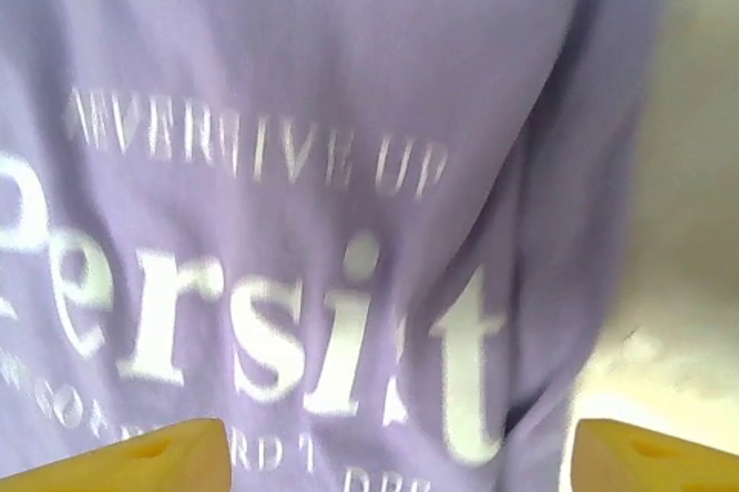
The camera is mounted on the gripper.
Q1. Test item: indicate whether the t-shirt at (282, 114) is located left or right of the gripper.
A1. Left!

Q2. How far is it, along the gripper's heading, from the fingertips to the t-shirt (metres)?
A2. Roughly 0.074 m.

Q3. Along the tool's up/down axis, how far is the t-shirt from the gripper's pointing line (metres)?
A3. Estimate: 0.032 m up.

